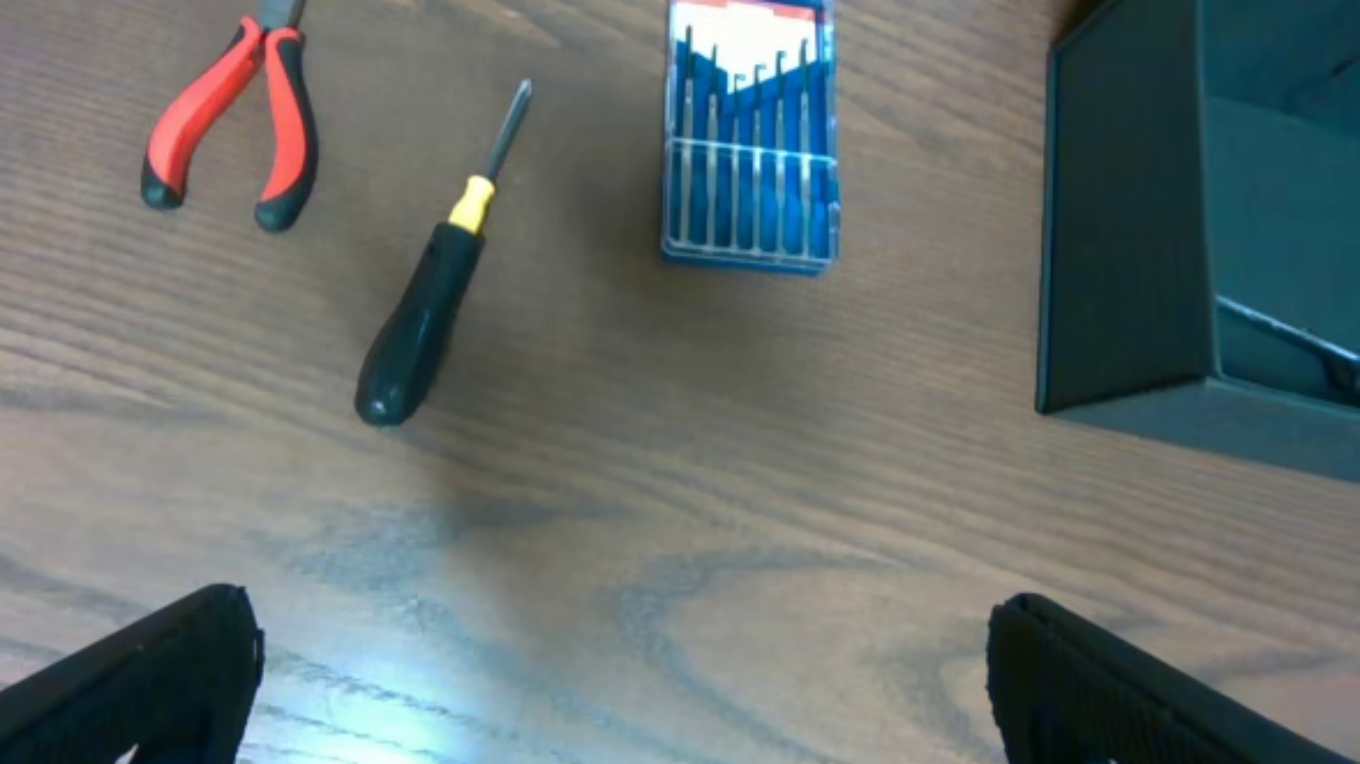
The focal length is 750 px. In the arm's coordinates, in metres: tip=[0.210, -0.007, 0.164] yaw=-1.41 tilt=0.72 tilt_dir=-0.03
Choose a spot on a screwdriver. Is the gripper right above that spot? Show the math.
Screwdriver: at (402, 361)
Going straight down, the gripper lands at: (540, 583)
Error right in the picture ≈ -0.051 m
Error up in the picture ≈ 0.074 m
Picture right, in the arm's axes = (cos(yaw), sin(yaw)) = (cos(-1.41), sin(-1.41)) = (0.160, -0.987)
Picture up, in the arm's axes = (-sin(yaw), cos(yaw)) = (0.987, 0.160)
Move = error right * picture right + error up * picture up = -0.051 * (0.160, -0.987) + 0.074 * (0.987, 0.160) = (0.065, 0.062) m
Target = tip + move = (0.210, -0.007) + (0.065, 0.062) = (0.275, 0.055) m
Distance to move = sqrt(0.065^2 + 0.062^2) = 0.090 m
Lined up (within 0.02 m)? 0.090 >= 0.02, so no
